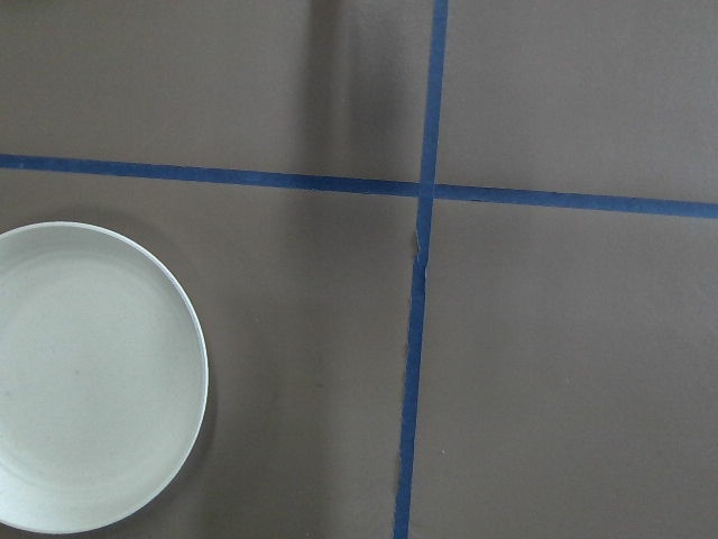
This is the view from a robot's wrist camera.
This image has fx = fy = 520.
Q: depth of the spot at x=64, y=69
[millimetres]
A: around 373 millimetres
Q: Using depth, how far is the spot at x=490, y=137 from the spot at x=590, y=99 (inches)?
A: around 2.9 inches
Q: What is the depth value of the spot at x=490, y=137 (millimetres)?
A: around 359 millimetres
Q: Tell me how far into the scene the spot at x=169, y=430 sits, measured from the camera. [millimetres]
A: around 354 millimetres
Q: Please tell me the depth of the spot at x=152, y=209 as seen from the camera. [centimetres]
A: around 36.8 centimetres
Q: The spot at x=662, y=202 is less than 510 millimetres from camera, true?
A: yes
